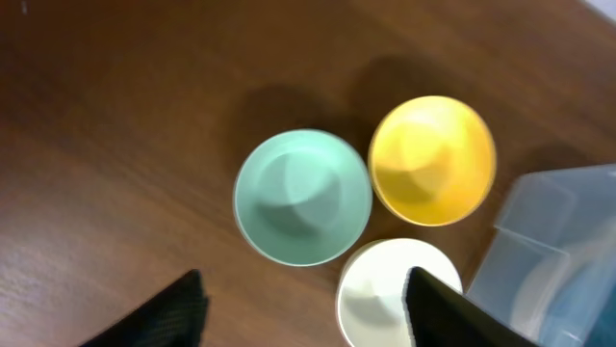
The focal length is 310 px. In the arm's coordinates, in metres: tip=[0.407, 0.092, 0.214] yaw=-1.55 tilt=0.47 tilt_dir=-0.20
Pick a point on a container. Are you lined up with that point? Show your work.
Container: pixel (542, 287)
Where the gripper would land: (284, 207)
Error right in the image ≈ 0.202 m
Error up in the image ≈ -0.054 m
Image right, in the arm's axes = (cos(yaw), sin(yaw)) = (cos(-1.55), sin(-1.55)) = (0.021, -1.000)
Image up, in the arm's axes = (-sin(yaw), cos(yaw)) = (1.000, 0.021)
Move = error right × image right + error up × image up = 0.202 × (0.021, -1.000) + (-0.054) × (1.000, 0.021) = (-0.050, -0.203) m
New position = tip + move = (0.407, 0.092) + (-0.050, -0.203) = (0.357, -0.111) m
Distance to move = √((-0.050)² + (-0.203)²) = 0.209 m
Lined up (within 0.02 m)? 0.209 ≥ 0.02, so no
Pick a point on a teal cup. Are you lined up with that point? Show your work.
Teal cup: pixel (302, 193)
Where the gripper would land: (284, 207)
Error right in the image ≈ 0.018 m
Error up in the image ≈ 0.015 m
Image right, in the arm's axes = (cos(yaw), sin(yaw)) = (cos(-1.55), sin(-1.55)) = (0.021, -1.000)
Image up, in the arm's axes = (-sin(yaw), cos(yaw)) = (1.000, 0.021)
Move = error right × image right + error up × image up = 0.018 × (0.021, -1.000) + 0.015 × (1.000, 0.021) = (0.015, -0.018) m
New position = tip + move = (0.407, 0.092) + (0.015, -0.018) = (0.422, 0.074) m
Distance to move = √(0.015² + (-0.018)²) = 0.023 m
Lined up (within 0.02 m)? 0.023 ≥ 0.02, so no
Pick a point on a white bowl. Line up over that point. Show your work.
White bowl: pixel (371, 307)
Where the gripper would land: (284, 207)
Error right in the image ≈ 0.092 m
Error up in the image ≈ -0.106 m
Image right, in the arm's axes = (cos(yaw), sin(yaw)) = (cos(-1.55), sin(-1.55)) = (0.021, -1.000)
Image up, in the arm's axes = (-sin(yaw), cos(yaw)) = (1.000, 0.021)
Move = error right × image right + error up × image up = 0.092 × (0.021, -1.000) + (-0.106) × (1.000, 0.021) = (-0.104, -0.094) m
New position = tip + move = (0.407, 0.092) + (-0.104, -0.094) = (0.303, -0.002) m
Distance to move = √((-0.104)² + (-0.094)²) = 0.140 m
Lined up before moving (within 0.02 m)? 0.140 ≥ 0.02, so no
